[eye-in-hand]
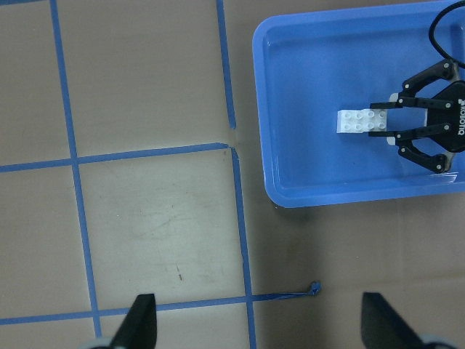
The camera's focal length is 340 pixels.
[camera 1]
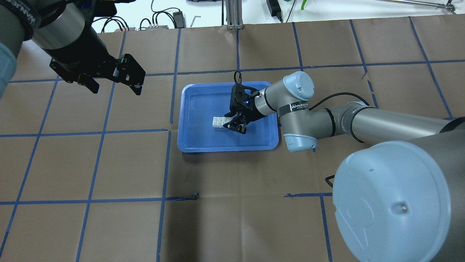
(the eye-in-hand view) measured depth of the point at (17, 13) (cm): 49
